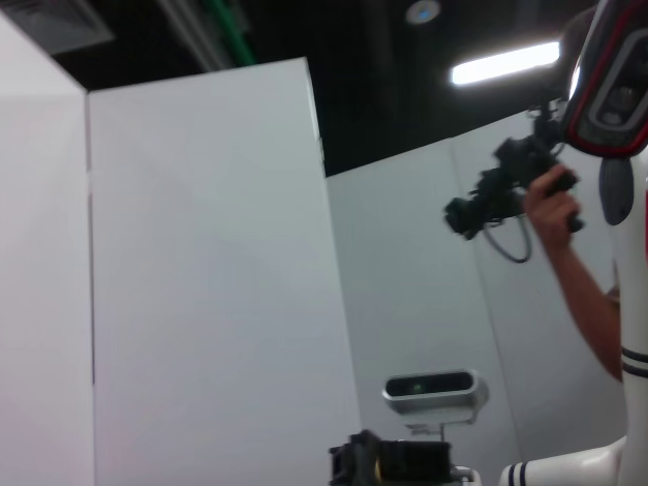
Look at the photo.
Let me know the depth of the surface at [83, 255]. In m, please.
It's about 1.046 m away.

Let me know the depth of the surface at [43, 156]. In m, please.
It's about 1.018 m away.

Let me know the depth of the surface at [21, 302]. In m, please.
It's about 0.866 m away.

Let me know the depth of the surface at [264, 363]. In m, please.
It's about 0.975 m away.

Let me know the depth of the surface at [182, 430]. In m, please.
It's about 0.948 m away.

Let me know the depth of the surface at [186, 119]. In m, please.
It's about 1.154 m away.

